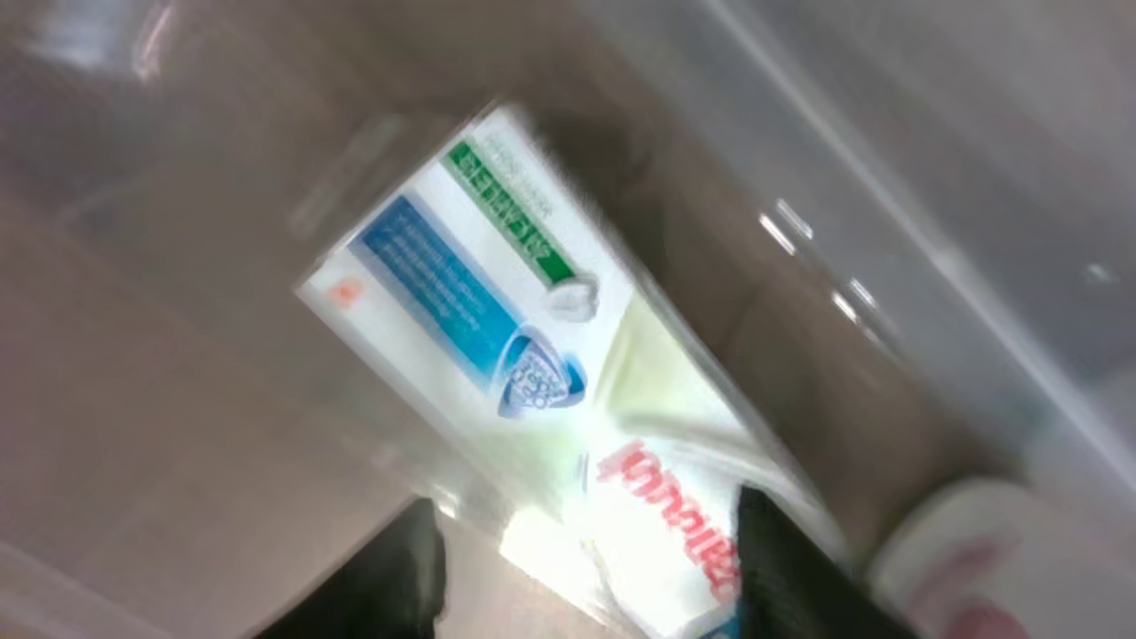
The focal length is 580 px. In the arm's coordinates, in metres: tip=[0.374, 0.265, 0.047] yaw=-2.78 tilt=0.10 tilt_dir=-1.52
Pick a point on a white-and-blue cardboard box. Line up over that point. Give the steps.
White-and-blue cardboard box: at (515, 338)
Spot straight below the gripper: (559, 450)
Offset right in the image: about -0.008 m
Offset up in the image: about 0.023 m
Image right, in the arm's axes = (cos(yaw), sin(yaw)) = (cos(-2.78), sin(-2.78)) = (-0.935, -0.354)
Image up, in the arm's axes = (-sin(yaw), cos(yaw)) = (0.354, -0.935)
Move = offset right * image right + offset up * image up = -0.008 * (-0.935, -0.354) + 0.023 * (0.354, -0.935) = (0.016, -0.019) m
Target = tip + move = (0.374, 0.265) + (0.016, -0.019) = (0.390, 0.246) m
Length of the move = sqrt(0.016^2 + (-0.019)^2) = 0.025 m
Lined up before the move (within 0.02 m)? 0.025 >= 0.02, so no
